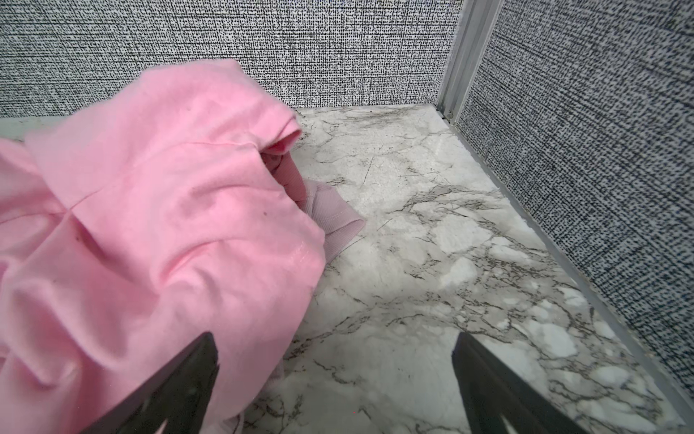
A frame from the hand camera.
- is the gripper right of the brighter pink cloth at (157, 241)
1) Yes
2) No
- 1
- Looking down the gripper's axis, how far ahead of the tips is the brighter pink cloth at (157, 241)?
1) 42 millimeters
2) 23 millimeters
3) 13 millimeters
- 1
